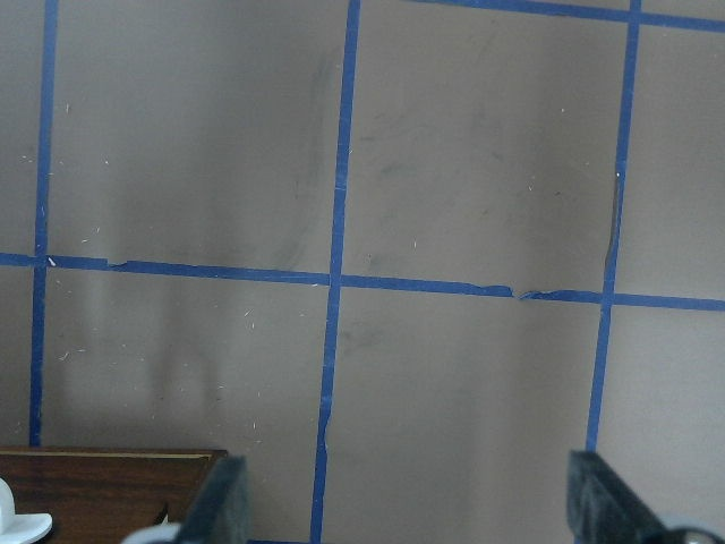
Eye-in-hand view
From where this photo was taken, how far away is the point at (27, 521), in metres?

The point at (27, 521) sits about 0.325 m away.

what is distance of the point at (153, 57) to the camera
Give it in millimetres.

Around 426 mm.

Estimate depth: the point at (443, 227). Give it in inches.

Maybe 17.6 in.

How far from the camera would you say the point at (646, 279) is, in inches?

It's roughly 18.1 in from the lens.

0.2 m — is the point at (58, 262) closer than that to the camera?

no

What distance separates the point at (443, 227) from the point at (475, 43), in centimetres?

I get 15.4 cm.

